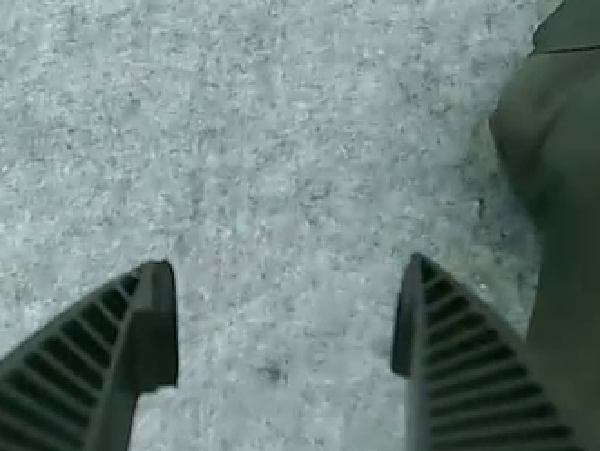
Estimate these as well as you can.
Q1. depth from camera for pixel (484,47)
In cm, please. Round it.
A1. roughly 29 cm

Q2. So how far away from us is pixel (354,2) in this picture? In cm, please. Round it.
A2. roughly 29 cm

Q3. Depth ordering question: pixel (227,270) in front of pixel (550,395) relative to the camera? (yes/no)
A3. no

